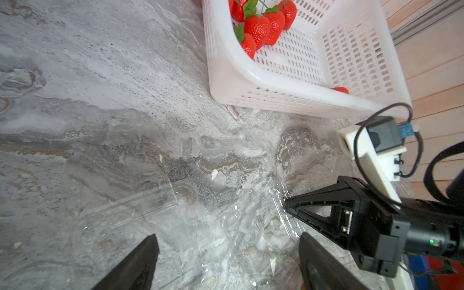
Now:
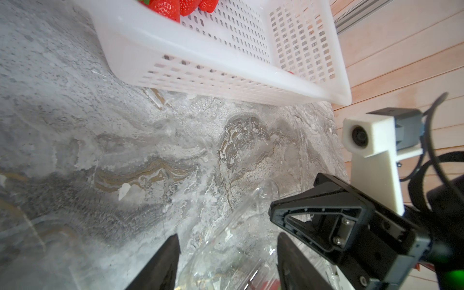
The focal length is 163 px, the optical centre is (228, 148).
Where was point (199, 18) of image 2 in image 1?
[264, 50]
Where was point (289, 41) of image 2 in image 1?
[343, 58]
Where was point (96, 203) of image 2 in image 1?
[200, 179]
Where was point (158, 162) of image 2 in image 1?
[234, 158]
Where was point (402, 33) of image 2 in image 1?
out of view
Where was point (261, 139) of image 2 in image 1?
[312, 148]
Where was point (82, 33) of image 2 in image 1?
[195, 72]
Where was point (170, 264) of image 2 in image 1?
on the gripper
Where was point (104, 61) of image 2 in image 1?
[205, 89]
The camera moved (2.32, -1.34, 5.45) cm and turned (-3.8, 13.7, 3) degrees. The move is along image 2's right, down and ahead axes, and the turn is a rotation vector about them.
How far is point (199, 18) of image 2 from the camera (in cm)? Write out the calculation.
Same point in image 1: (264, 50)
Lens distortion: small, but non-square pixels can throw off triangulation
Depth: about 20.7 cm
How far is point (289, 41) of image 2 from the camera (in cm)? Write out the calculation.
Same point in image 1: (343, 58)
Lens distortion: small, but non-square pixels can throw off triangulation
Depth: about 28.8 cm
